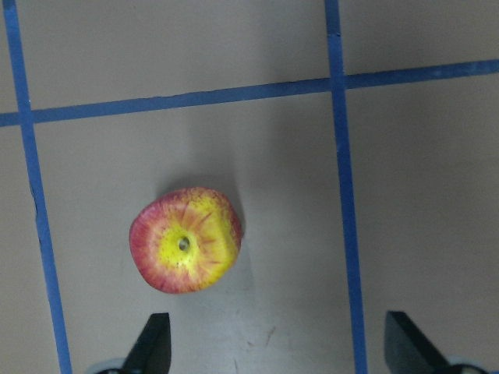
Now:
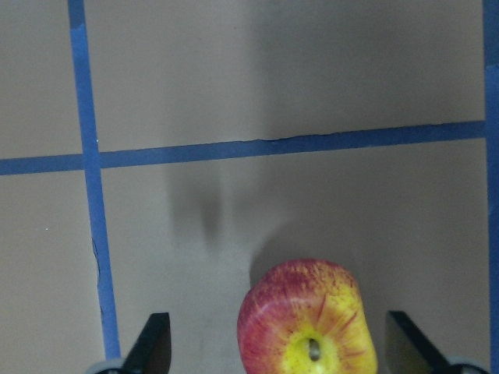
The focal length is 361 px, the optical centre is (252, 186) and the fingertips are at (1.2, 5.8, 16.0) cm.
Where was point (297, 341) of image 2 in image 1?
[171, 237]
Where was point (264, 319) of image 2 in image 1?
[144, 220]
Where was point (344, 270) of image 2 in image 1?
[215, 191]
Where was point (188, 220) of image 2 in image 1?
[105, 163]
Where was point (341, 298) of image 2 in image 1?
[200, 203]
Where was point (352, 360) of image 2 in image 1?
[207, 246]
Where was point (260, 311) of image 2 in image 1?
[142, 216]
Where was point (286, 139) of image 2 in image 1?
[179, 96]
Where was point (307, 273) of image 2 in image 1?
[184, 191]
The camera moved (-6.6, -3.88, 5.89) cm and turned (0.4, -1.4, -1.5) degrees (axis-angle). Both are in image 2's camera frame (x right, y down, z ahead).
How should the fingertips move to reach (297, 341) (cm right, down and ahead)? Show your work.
Same point in image 1: (171, 237)
Lens distortion: small
Corrected for the turn = (171, 237) rotated by (-0.4, 1.4, 1.5) degrees = (179, 237)
Parallax in x = 179 - 297 = -118 px
Pixels from centre = 179 - 252 = -73 px
Depth = (focal length · move right - pixels from centre · move ahead) / parallax = (361 · (-6.6) - (-73) · 5.89) / (-118) = (-2382.6 - (-429.97)) / (-118) = -1952.63 / (-118) = 16.5 cm
Right of the camera = (x - centre x) · depth / focal length = (297 - 252) · 16.5 / 361 = 2.1 cm
Down from the camera = (y - centre y) · depth / focal length = (341 - 186) · 16.5 / 361 = 7.1 cm
From the fingertips = (right, down, depth) - fingertips = (2.1, 7.1, 16.5) - (1.2, 5.8, 16.0) = (0.9, 1.3, 0.5) cm
Is that point where the fingertips would close? maybe
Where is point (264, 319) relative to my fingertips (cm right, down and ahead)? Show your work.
Same point in image 1: (144, 220)
Lens distortion: small
Corrected for the turn = (144, 220) rotated by (-0.4, 1.4, 1.5) degrees = (153, 220)
Parallax in x = 153 - 264 = -111 px
Pixels from centre = 153 - 252 = -99 px
Depth = (focal length · move right - pixels from centre · move ahead) / parallax = (361 · (-6.6) - (-99) · 5.89) / (-111) = (-2382.6 - (-583.11)) / (-111) = -1799.49 / (-111) = 16.2 cm
Right of the camera = (x - centre x) · depth / focal length = (264 - 252) · 16.2 / 361 = 0.5 cm
Down from the camera = (y - centre y) · depth / focal length = (319 - 186) · 16.2 / 361 = 6.0 cm
From the fingertips = (right, down, depth) - fingertips = (0.5, 6.0, 16.2) - (1.2, 5.8, 16.0) = (-0.7, 0.2, 0.2) cm
Is that point where the fingertips would close? yes
